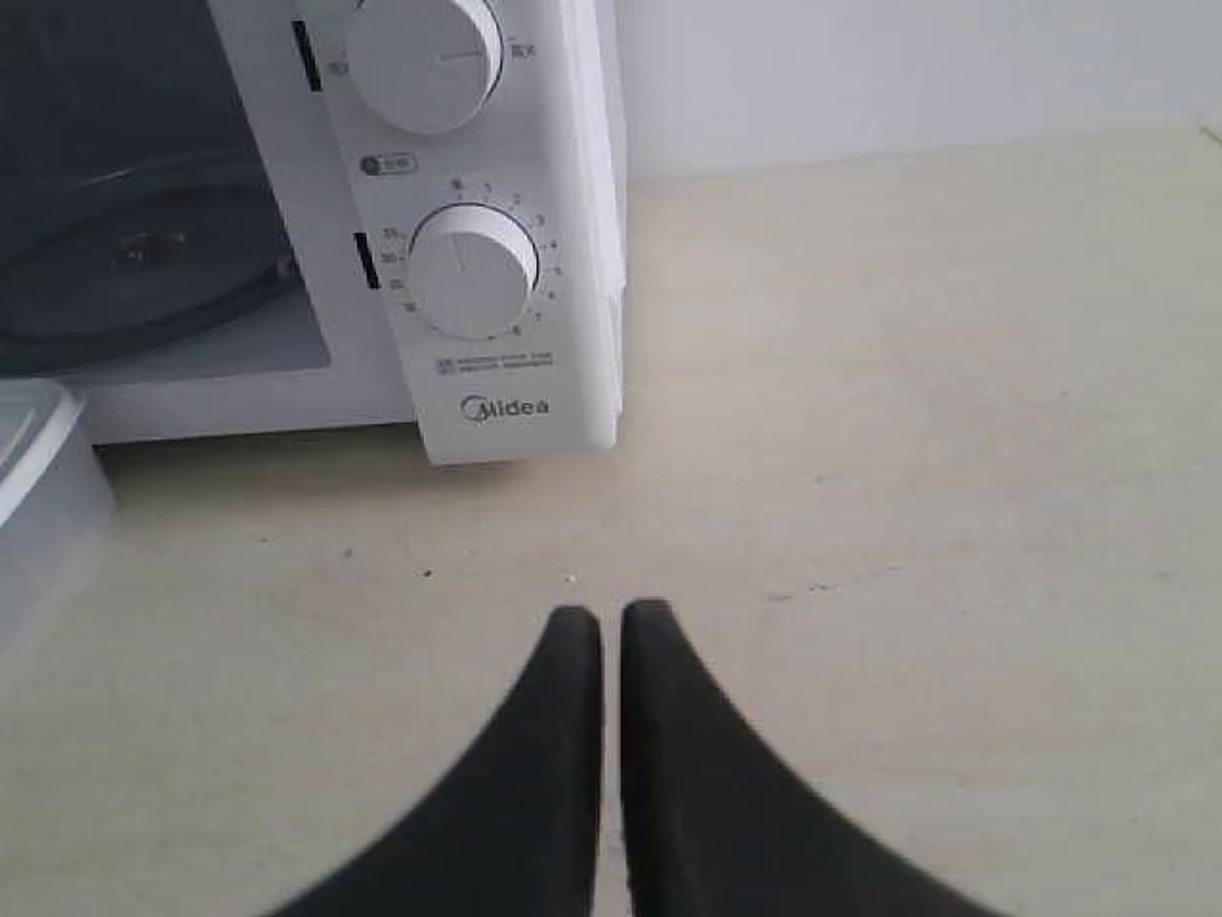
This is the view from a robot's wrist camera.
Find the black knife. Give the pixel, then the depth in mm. no black knife in this image
